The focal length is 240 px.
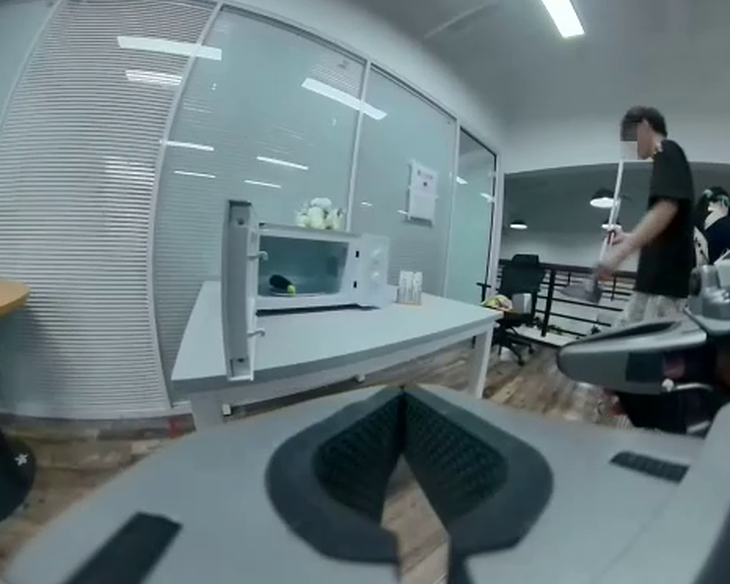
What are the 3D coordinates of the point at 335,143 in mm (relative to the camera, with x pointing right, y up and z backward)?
(-210, 927, -1336)

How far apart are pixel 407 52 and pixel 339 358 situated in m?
2.400

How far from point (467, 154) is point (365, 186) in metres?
1.393

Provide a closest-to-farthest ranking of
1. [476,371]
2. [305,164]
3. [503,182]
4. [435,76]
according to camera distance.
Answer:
[476,371], [305,164], [435,76], [503,182]

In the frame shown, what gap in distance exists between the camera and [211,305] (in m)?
0.706

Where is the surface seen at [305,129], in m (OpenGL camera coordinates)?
(-0.380, 0.951, -1.221)

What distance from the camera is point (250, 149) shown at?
43.43 inches

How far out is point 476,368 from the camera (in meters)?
0.878

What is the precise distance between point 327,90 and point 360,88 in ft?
0.871

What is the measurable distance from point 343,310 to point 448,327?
0.340 m

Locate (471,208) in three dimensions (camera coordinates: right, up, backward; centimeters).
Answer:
(111.7, 88.8, -223.9)

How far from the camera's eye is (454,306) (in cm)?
92.7

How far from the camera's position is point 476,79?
192.6 cm

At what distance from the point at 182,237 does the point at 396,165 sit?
143.7cm

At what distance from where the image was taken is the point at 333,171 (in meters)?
1.374

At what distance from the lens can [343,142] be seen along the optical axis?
1.356 meters

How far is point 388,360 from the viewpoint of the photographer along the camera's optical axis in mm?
543

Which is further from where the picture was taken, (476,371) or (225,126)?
(225,126)

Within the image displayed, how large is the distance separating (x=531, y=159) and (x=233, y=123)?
118.50 inches

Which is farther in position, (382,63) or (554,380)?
(554,380)

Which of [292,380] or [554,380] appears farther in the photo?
[554,380]

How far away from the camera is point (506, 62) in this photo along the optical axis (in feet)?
5.274

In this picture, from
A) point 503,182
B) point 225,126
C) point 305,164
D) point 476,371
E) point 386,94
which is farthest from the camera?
point 503,182
